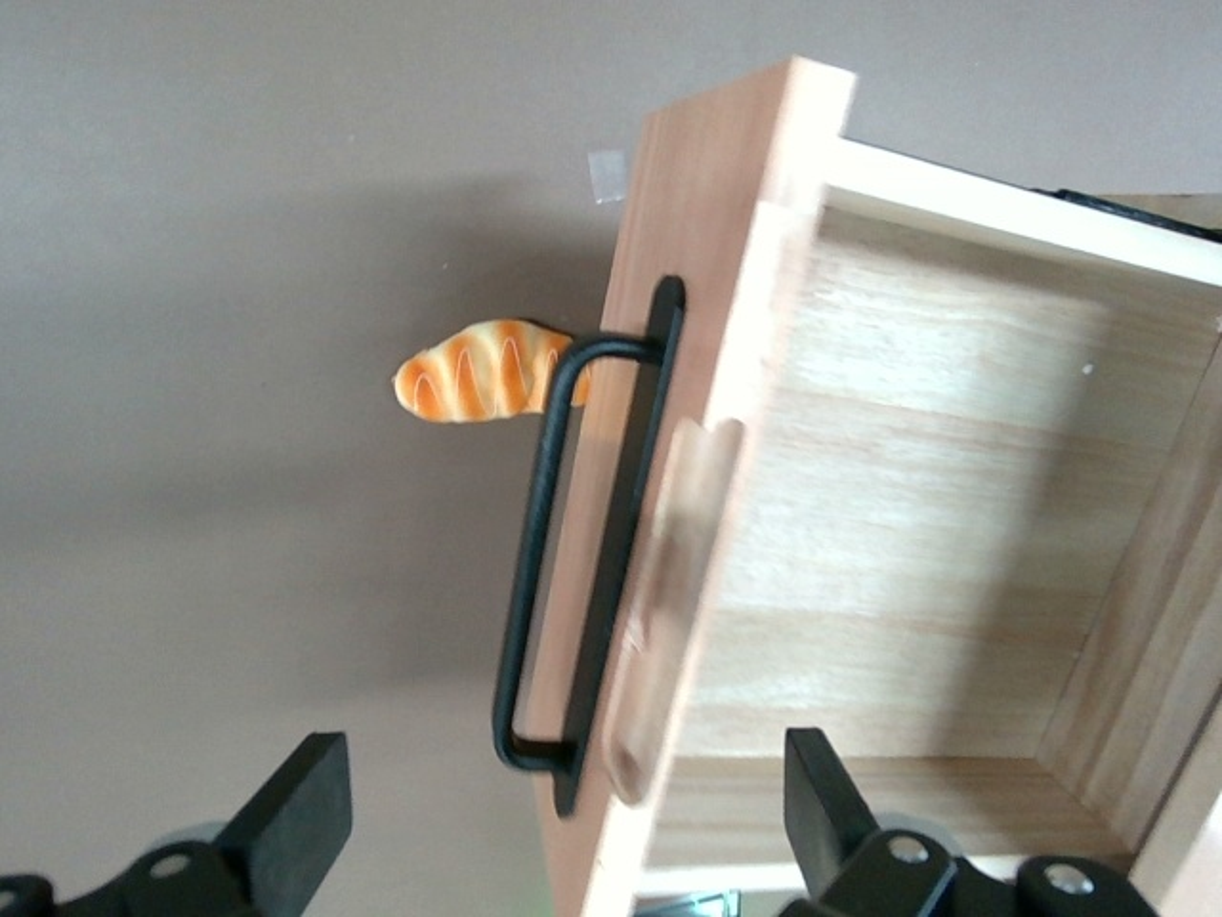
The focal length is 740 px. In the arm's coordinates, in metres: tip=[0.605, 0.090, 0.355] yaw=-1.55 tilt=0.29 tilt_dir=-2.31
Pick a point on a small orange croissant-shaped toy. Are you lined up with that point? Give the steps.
Small orange croissant-shaped toy: pixel (485, 373)
Where the gripper would land: (519, 529)
Error right in the image: about 0.003 m
Error up in the image: about -0.001 m
Image right, in the arm's axes = (cos(yaw), sin(yaw)) = (cos(-1.55), sin(-1.55)) = (0.021, -1.000)
Image up, in the arm's axes = (-sin(yaw), cos(yaw)) = (1.000, 0.021)
Move = error right * image right + error up * image up = 0.003 * (0.021, -1.000) + (-0.001) * (1.000, 0.021) = (-0.001, -0.003) m
Goal = tip + move = (0.605, 0.090) + (-0.001, -0.003) = (0.604, 0.087) m
Length of the move = sqrt((-0.001)^2 + (-0.003)^2) = 0.003 m
Lined up (within 0.02 m)? 0.003 < 0.02, so yes
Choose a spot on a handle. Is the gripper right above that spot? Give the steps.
Handle: pixel (554, 755)
Where the gripper would land: (519, 529)
Error right in the image: about 0.007 m
Error up in the image: about -0.091 m
Image right, in the arm's axes = (cos(yaw), sin(yaw)) = (cos(-1.55), sin(-1.55)) = (0.021, -1.000)
Image up, in the arm's axes = (-sin(yaw), cos(yaw)) = (1.000, 0.021)
Move = error right * image right + error up * image up = 0.007 * (0.021, -1.000) + (-0.091) * (1.000, 0.021) = (-0.091, -0.009) m
Goal = tip + move = (0.605, 0.090) + (-0.091, -0.009) = (0.514, 0.081) m
Length of the move = sqrt((-0.091)^2 + (-0.009)^2) = 0.091 m
Lined up (within 0.02 m)? 0.091 >= 0.02, so no
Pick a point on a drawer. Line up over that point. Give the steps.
Drawer: pixel (930, 530)
Where the gripper would land: (519, 529)
Error right in the image: about 0.199 m
Error up in the image: about -0.047 m
Image right, in the arm's axes = (cos(yaw), sin(yaw)) = (cos(-1.55), sin(-1.55)) = (0.021, -1.000)
Image up, in the arm's axes = (-sin(yaw), cos(yaw)) = (1.000, 0.021)
Move = error right * image right + error up * image up = 0.199 * (0.021, -1.000) + (-0.047) * (1.000, 0.021) = (-0.043, -0.200) m
Goal = tip + move = (0.605, 0.090) + (-0.043, -0.200) = (0.562, -0.110) m
Length of the move = sqrt((-0.043)^2 + (-0.200)^2) = 0.205 m
Lined up before the move (within 0.02 m)? 0.205 >= 0.02, so no
